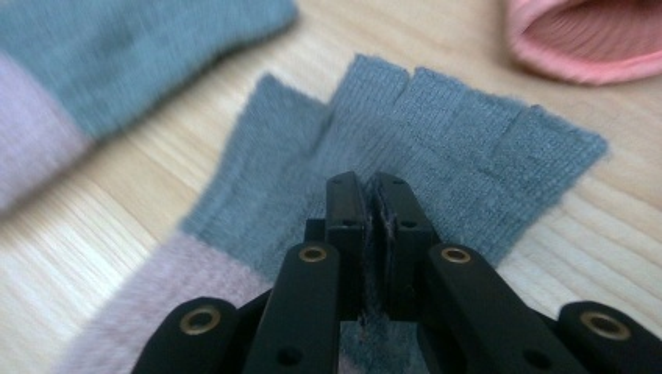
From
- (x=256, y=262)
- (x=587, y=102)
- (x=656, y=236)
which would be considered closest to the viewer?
(x=256, y=262)

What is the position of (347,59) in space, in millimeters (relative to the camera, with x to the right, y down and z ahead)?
(8, -57, 151)

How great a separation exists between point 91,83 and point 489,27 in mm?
173

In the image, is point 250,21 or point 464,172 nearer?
point 464,172

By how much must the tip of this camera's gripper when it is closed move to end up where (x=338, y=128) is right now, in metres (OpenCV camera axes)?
(-0.006, -0.026, 0.002)

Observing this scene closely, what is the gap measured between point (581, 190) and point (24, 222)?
0.208m

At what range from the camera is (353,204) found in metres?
0.082

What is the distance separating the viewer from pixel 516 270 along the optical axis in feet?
0.377

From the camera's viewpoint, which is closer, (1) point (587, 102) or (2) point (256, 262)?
(2) point (256, 262)

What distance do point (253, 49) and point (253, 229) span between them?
3.66 inches

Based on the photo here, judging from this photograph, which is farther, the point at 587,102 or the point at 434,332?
the point at 587,102

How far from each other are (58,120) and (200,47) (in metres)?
0.058

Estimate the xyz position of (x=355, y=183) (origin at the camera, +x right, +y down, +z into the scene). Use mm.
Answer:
(7, -1, 93)

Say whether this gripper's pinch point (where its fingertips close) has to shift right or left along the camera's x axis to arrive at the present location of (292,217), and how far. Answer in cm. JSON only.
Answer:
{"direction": "left", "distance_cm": 2.0}

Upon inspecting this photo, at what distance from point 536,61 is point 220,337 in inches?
5.85

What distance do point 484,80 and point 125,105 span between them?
0.147m

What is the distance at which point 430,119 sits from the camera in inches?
4.45

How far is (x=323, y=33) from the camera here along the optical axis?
15.7 centimetres

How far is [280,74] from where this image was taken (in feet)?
0.486

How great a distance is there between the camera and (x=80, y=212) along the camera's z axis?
124 mm

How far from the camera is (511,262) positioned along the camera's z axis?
11.3 centimetres

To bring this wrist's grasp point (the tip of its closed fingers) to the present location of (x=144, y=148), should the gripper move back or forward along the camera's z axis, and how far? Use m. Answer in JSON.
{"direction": "forward", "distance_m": 0.022}

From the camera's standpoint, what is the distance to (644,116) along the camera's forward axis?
141 millimetres

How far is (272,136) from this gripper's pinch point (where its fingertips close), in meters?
0.040

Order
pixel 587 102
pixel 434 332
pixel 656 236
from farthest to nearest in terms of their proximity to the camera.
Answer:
pixel 587 102 > pixel 656 236 > pixel 434 332

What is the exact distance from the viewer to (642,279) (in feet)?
0.384

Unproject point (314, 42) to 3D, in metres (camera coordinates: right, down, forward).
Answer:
(-0.007, -0.066, 0.155)
